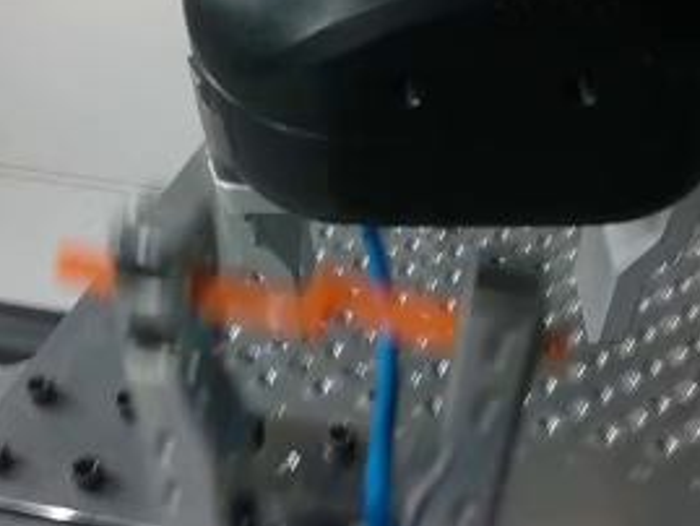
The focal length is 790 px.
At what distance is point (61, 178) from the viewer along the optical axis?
167.1 cm

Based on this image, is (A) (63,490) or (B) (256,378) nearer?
(A) (63,490)

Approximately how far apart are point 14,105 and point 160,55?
343 mm

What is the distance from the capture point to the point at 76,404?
271 millimetres

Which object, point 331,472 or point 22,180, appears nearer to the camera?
point 331,472

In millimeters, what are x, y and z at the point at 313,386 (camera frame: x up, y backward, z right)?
(-44, -283, -13)

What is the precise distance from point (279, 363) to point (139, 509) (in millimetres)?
75

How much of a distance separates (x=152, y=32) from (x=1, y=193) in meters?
0.493

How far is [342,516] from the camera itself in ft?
0.766

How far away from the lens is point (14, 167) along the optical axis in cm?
167.6

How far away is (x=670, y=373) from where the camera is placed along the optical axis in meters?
0.297

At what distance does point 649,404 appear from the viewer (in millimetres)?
284

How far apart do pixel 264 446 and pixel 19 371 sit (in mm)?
109

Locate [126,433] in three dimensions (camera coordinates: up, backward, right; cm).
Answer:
(-5.6, -26.1, -7.3)

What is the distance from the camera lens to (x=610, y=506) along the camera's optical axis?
0.799 ft

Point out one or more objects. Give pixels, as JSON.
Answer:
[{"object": "cable", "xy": [383, 373]}]

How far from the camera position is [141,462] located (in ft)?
0.825

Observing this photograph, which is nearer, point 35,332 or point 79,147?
point 35,332
